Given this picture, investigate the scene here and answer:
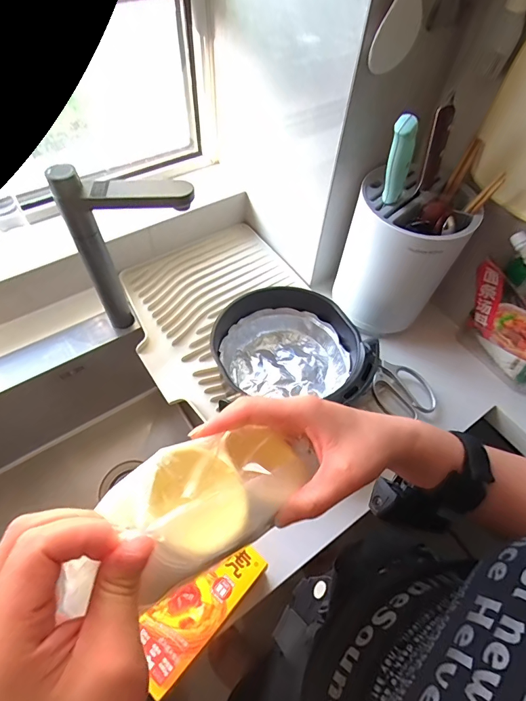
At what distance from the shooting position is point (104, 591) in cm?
17.2

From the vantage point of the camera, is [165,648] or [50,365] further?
[50,365]

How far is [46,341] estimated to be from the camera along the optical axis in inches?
27.92

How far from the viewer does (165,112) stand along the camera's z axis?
79.2 cm

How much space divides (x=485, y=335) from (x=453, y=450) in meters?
0.442

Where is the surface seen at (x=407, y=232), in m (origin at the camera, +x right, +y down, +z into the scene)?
(0.192, -0.157, 0.515)

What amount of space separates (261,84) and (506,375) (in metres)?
0.646

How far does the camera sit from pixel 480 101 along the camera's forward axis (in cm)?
60.0

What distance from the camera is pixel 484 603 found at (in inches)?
8.00

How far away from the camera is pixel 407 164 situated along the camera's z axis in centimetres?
48.6

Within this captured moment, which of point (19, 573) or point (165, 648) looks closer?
point (19, 573)

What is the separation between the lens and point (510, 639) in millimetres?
181

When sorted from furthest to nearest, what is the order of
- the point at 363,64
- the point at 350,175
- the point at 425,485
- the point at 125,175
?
the point at 125,175
the point at 350,175
the point at 363,64
the point at 425,485

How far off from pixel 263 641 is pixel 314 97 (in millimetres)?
1298

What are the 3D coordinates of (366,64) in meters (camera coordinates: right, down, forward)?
(0.118, -0.327, 0.443)

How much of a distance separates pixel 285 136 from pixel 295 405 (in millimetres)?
553

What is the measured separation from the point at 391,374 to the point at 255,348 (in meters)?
0.235

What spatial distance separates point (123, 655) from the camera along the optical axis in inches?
6.27

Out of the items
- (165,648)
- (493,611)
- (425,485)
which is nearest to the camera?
(493,611)

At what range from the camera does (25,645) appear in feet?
0.480

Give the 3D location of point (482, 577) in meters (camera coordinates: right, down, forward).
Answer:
(0.124, 0.129, 0.220)

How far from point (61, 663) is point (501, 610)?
20.4 cm

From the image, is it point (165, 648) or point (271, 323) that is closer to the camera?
point (165, 648)
